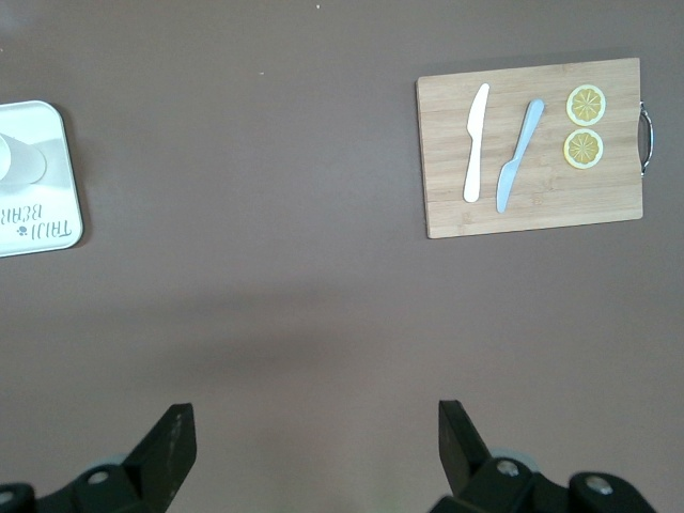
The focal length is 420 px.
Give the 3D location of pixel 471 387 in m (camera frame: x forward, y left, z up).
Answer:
(0.663, -0.205, -0.208)

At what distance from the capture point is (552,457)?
67.6 centimetres

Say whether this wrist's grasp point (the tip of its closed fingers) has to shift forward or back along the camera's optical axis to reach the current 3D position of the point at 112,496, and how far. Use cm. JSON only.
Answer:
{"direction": "back", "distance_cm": 6.8}

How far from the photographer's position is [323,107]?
0.62 m

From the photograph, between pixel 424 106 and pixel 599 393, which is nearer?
pixel 424 106

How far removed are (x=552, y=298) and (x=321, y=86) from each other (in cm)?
48.6

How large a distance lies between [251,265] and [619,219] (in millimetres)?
571

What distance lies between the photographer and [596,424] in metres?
0.67

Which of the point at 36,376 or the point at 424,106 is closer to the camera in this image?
the point at 424,106

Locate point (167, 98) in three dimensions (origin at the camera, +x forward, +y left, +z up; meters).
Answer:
(0.616, 0.266, 0.239)

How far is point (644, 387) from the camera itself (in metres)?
0.67

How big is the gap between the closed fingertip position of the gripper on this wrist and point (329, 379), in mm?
514

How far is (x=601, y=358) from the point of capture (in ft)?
2.17

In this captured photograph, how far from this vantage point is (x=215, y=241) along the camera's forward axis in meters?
0.64

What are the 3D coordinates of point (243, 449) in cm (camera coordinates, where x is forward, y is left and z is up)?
(67.0, 16.5, -31.1)

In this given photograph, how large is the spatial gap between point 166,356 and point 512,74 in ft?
2.24

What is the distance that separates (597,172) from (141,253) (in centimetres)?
71.0

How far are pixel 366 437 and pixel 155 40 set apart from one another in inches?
27.32

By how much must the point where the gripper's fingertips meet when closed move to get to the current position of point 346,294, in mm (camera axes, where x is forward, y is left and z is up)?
(483, -14, 3)

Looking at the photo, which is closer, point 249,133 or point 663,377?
point 249,133

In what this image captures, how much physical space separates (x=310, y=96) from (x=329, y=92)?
1.16 inches

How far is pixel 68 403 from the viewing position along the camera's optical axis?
65.9 centimetres

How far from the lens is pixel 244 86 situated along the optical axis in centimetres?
61.5

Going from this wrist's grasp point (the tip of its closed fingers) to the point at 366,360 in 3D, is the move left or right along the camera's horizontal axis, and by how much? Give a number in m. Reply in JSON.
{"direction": "right", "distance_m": 0.045}

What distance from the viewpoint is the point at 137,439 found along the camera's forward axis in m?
0.67
